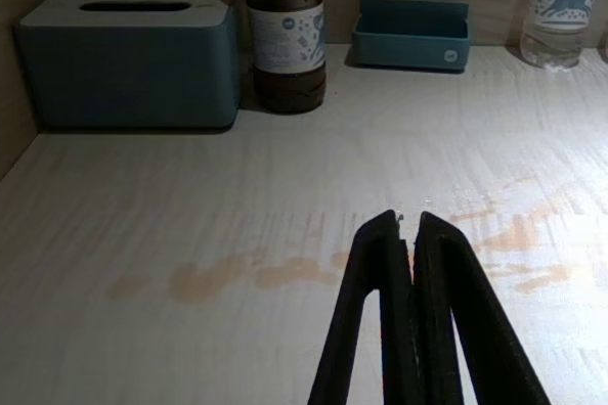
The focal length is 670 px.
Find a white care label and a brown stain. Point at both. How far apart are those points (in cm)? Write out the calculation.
White care label: at (285, 31), depth ≈ 53.5 cm
Brown stain: at (198, 284), depth ≈ 40.7 cm
Gap across the image ≈ 20.3 cm
Depth gap = 53.5 − 40.7 = 12.8 cm
Total distance = √(gap across the image² + depth gap²) = √(20.3² + 12.8²) = 24.0 cm
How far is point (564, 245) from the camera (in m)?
0.441
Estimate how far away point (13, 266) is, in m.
0.420
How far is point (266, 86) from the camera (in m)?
0.570
